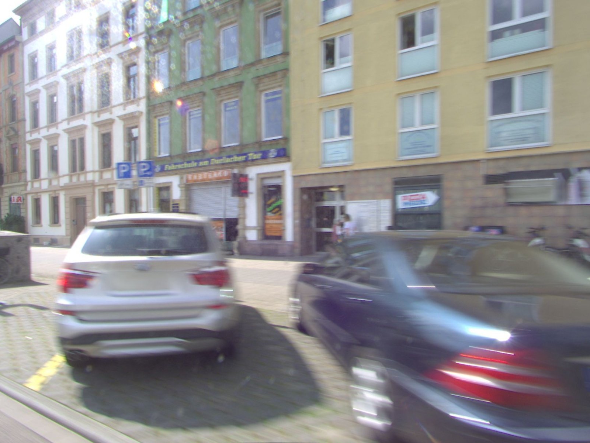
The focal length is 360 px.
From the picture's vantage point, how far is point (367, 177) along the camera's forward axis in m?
13.7

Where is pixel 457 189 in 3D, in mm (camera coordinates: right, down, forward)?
(5322, -1009, 12260)

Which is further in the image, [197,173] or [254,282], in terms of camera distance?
[197,173]

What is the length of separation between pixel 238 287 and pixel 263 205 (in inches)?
304

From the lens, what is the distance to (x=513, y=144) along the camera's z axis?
38.1ft

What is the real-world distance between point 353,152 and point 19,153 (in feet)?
89.8

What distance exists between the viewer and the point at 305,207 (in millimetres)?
15641

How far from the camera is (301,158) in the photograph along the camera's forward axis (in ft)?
49.1

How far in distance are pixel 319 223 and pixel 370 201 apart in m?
3.59

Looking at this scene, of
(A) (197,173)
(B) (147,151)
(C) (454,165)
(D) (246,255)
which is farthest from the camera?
(B) (147,151)

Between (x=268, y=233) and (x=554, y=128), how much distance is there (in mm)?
10684

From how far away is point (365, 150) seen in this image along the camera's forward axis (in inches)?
537

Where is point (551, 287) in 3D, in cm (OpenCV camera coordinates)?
(168, 41, 247)

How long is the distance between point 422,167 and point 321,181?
3.80 m

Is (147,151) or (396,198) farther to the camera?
(147,151)

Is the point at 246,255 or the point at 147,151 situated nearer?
the point at 246,255

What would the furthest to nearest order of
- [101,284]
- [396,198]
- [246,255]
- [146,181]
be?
[246,255] > [396,198] > [146,181] > [101,284]

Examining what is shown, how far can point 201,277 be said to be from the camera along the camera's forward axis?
11.4 feet

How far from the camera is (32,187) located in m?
26.4

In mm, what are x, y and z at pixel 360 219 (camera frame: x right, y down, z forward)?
(2466, -77, 13862)

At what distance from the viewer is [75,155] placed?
2368 centimetres

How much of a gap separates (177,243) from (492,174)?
11.2 m

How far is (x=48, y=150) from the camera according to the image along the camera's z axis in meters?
25.3
